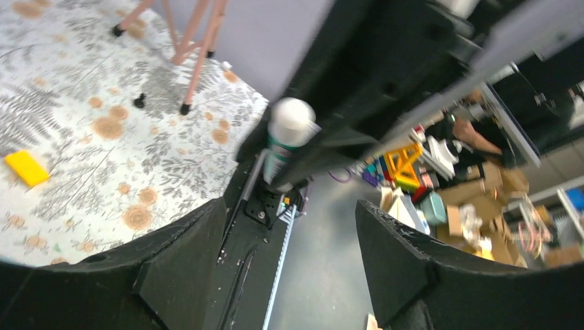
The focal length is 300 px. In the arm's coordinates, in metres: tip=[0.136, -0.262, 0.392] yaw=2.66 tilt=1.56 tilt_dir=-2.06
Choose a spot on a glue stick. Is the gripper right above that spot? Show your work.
Glue stick: pixel (293, 127)
Spot straight below the gripper: (119, 328)
Error right in the picture ≈ -0.017 m, ignoring height (the point only appears right of the landing spot because of the viewpoint)
Error up in the picture ≈ 0.024 m
Picture right, in the arm's axes = (cos(yaw), sin(yaw)) = (cos(2.66), sin(2.66)) = (-0.886, 0.463)
Picture up, in the arm's axes = (-sin(yaw), cos(yaw)) = (-0.463, -0.886)
Move = error right × picture right + error up × picture up = -0.017 × (-0.886, 0.463) + 0.024 × (-0.463, -0.886) = (0.004, -0.029) m
Target = tip + move = (0.136, -0.262) + (0.004, -0.029) = (0.140, -0.291) m
Length of the move = √(0.004² + (-0.029)²) = 0.029 m
Lined up (within 0.02 m)? 0.029 ≥ 0.02, so no
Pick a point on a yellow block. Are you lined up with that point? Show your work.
Yellow block: pixel (33, 174)
Spot straight below the gripper: (119, 328)
Error right in the picture ≈ -0.173 m
Error up in the picture ≈ 0.166 m
Picture right, in the arm's axes = (cos(yaw), sin(yaw)) = (cos(2.66), sin(2.66)) = (-0.886, 0.463)
Picture up, in the arm's axes = (-sin(yaw), cos(yaw)) = (-0.463, -0.886)
Move = error right × picture right + error up × picture up = -0.173 × (-0.886, 0.463) + 0.166 × (-0.463, -0.886) = (0.076, -0.227) m
Target = tip + move = (0.136, -0.262) + (0.076, -0.227) = (0.212, -0.489) m
Length of the move = √(0.076² + (-0.227)²) = 0.239 m
Lined up (within 0.02 m)? 0.239 ≥ 0.02, so no
